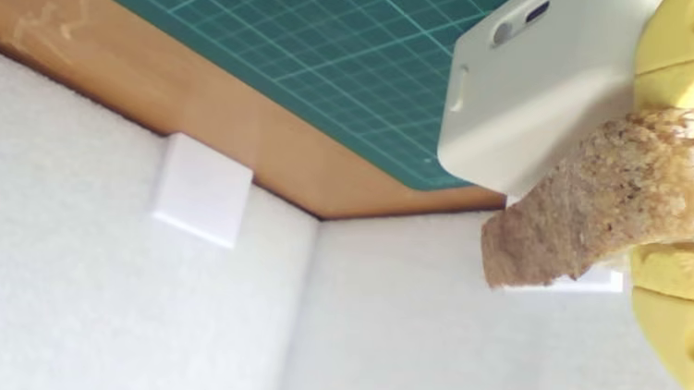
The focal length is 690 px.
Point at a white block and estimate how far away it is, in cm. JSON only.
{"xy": [200, 196], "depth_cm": 50.6}
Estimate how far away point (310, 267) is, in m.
0.581
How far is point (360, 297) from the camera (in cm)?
53.1
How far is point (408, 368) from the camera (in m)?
0.478
